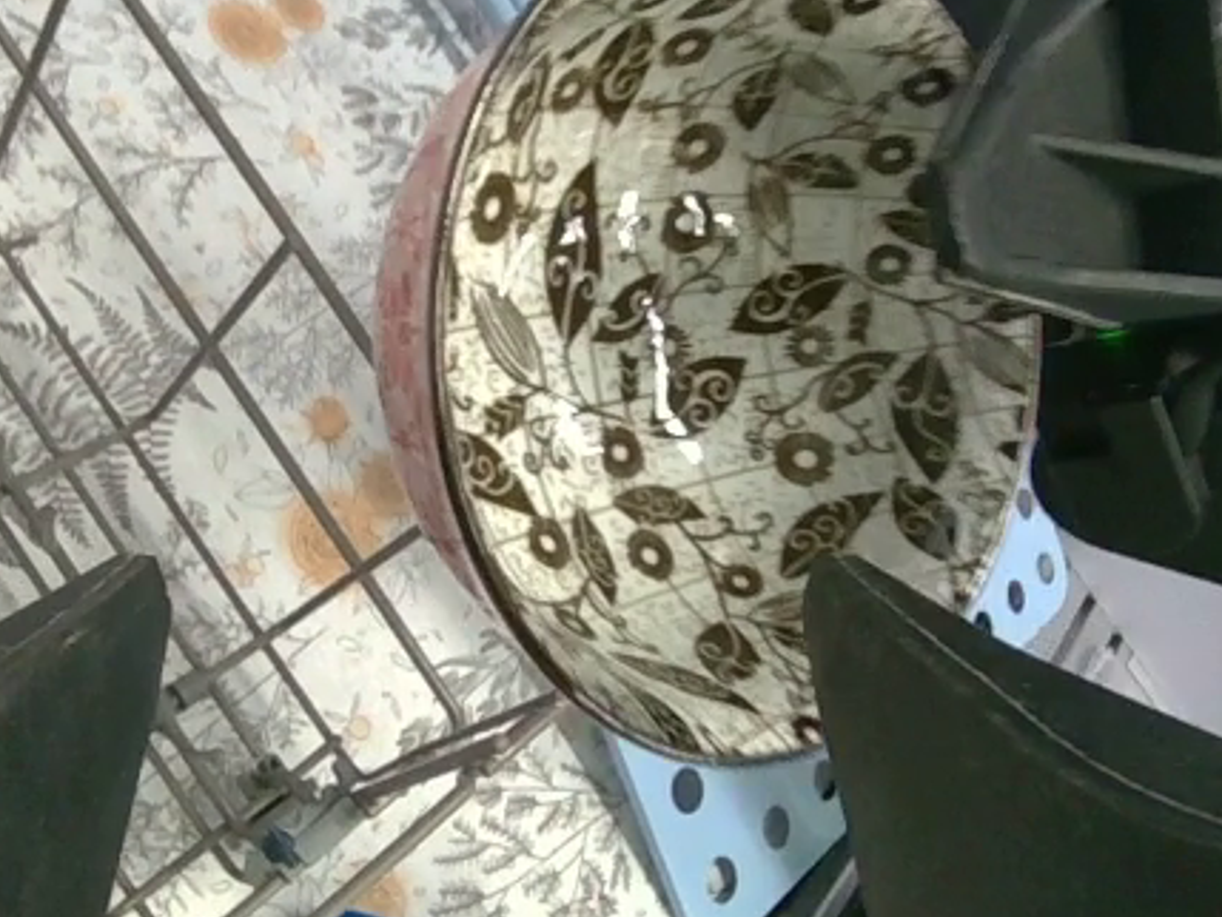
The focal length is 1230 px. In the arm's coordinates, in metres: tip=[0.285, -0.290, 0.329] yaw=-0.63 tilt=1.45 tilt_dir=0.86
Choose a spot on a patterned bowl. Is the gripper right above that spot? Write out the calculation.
Patterned bowl: at (710, 397)
Spot straight below the gripper: (468, 581)
Offset right in the picture: about 0.056 m
Offset up in the picture: about 0.053 m
Picture right, in the arm's axes = (cos(yaw), sin(yaw)) = (cos(-0.63), sin(-0.63)) = (0.808, -0.589)
Picture up, in the arm's axes = (-sin(yaw), cos(yaw)) = (0.589, 0.808)
Move = offset right * picture right + offset up * picture up = 0.056 * (0.808, -0.589) + 0.053 * (0.589, 0.808) = (0.076, 0.010) m
New position = tip + move = (0.285, -0.290) + (0.076, 0.010) = (0.361, -0.280) m
Length of the move = sqrt(0.076^2 + 0.010^2) = 0.077 m
Lined up (within 0.02 m)? 0.077 >= 0.02, so no
